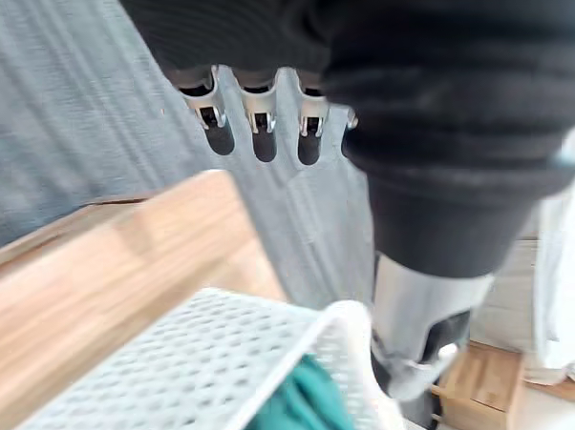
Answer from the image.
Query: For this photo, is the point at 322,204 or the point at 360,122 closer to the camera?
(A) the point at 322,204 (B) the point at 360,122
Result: (B) the point at 360,122
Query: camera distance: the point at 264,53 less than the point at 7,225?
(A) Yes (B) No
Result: (A) Yes
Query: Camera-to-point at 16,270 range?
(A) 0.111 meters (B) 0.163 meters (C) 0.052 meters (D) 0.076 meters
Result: (B) 0.163 meters
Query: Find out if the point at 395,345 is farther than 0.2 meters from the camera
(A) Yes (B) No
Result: (B) No
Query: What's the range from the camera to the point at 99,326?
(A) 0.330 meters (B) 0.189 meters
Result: (B) 0.189 meters
